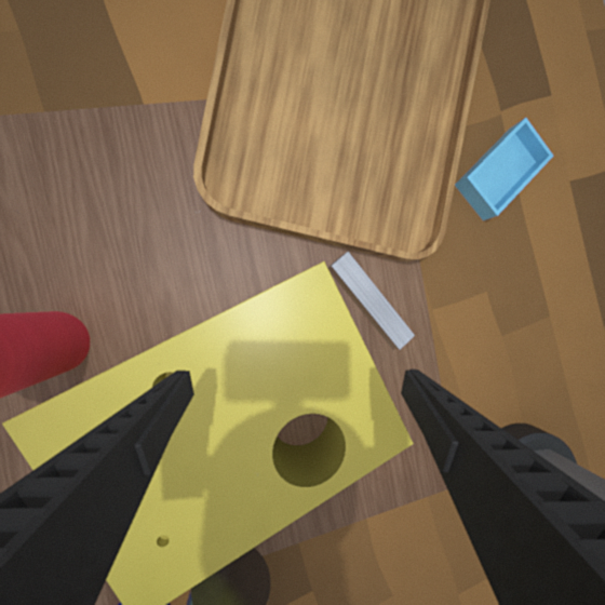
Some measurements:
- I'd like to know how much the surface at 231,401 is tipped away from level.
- 0 degrees
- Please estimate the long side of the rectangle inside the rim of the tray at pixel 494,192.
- 7 cm
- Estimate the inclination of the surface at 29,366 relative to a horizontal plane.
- 89 degrees
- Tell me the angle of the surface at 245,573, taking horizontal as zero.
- 90 degrees
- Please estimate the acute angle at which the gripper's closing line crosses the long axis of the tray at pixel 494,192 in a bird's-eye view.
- 45 degrees
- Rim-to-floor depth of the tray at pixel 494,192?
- 1 cm
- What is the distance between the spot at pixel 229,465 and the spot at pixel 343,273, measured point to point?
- 14 cm
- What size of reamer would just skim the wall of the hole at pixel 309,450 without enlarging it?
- 5 cm
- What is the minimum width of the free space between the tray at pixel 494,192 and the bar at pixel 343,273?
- 12 cm
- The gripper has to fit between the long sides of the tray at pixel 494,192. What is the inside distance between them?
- 4 cm
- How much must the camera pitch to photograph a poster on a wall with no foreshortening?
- 81 degrees
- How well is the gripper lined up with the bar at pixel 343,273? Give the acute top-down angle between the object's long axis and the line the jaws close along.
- 49 degrees
